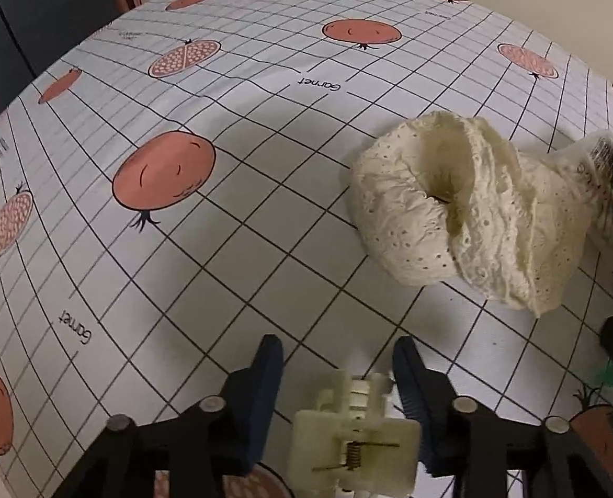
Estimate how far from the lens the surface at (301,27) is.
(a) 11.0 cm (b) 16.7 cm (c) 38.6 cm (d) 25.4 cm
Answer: d
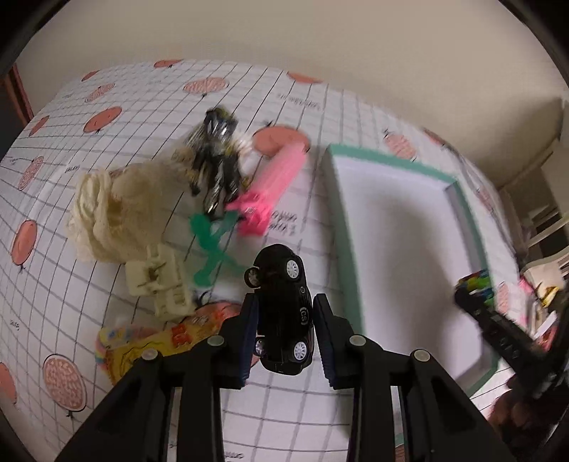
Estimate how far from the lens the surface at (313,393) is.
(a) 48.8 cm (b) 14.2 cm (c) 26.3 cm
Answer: b
